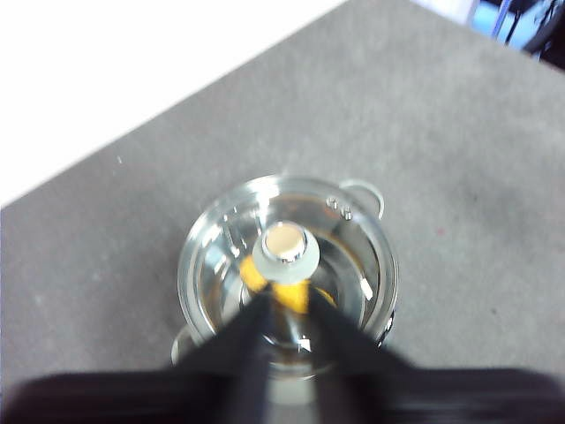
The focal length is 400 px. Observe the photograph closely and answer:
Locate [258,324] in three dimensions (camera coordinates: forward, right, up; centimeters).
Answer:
(9.8, -0.8, -2.7)

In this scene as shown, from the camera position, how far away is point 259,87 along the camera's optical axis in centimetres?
80.4

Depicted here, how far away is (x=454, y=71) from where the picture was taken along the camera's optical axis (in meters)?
0.808

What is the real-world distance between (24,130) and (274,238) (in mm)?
482

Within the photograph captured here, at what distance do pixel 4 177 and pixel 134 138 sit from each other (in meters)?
0.213

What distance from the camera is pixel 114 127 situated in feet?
2.427

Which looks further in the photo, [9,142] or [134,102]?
[134,102]

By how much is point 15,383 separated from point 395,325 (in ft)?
1.655

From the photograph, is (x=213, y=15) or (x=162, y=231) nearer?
(x=162, y=231)

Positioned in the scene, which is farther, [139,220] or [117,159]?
[117,159]

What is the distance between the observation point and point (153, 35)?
2.246ft

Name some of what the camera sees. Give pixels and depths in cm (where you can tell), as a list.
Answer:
- yellow corn [291, 295]
- lid [350, 257]: 53.7 cm
- knob [286, 246]: 39.4 cm

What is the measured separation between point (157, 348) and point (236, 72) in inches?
21.91

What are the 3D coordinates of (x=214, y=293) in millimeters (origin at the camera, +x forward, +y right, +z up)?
(479, -89, -97)

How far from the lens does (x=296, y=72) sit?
822 millimetres

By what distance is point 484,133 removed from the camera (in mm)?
719

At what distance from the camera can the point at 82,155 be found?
0.726 m

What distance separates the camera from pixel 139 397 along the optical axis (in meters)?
0.052
